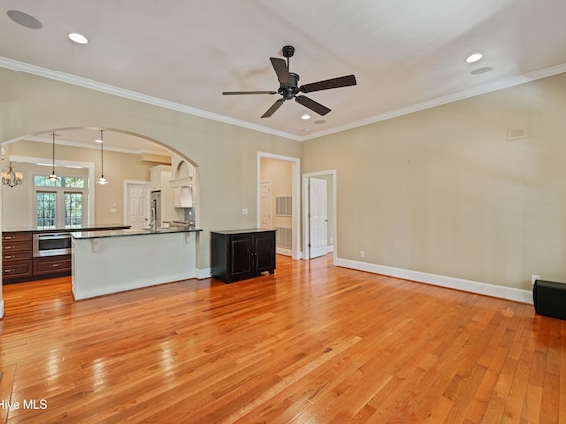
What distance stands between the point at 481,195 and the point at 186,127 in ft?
16.1

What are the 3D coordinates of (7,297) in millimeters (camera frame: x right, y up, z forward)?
(-4054, -1256, 3831)

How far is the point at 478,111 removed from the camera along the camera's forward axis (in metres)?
4.21

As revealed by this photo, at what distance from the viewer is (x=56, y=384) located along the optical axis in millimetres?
1973

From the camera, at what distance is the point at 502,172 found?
13.2 feet

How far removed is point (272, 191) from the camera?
780cm

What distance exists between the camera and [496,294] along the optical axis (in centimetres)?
408

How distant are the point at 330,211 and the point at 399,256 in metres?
3.20

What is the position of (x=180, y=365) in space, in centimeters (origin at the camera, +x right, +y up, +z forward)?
(-87, -130, 225)

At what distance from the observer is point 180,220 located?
7.46 meters

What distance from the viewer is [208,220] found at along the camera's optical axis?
16.7 ft

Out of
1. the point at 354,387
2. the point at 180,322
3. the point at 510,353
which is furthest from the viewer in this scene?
the point at 180,322

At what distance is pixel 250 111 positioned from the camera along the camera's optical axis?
4920mm

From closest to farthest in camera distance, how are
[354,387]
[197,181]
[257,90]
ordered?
[354,387], [257,90], [197,181]

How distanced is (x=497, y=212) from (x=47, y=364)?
5599mm

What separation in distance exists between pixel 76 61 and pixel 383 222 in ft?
17.6

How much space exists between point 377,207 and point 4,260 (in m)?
6.77

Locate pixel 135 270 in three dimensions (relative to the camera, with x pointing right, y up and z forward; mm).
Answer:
(-2392, -950, 4293)

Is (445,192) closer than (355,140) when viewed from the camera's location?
Yes

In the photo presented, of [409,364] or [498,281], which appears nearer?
[409,364]

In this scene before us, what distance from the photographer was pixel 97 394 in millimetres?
1879

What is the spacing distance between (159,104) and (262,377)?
427 centimetres

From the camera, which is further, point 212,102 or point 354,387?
point 212,102
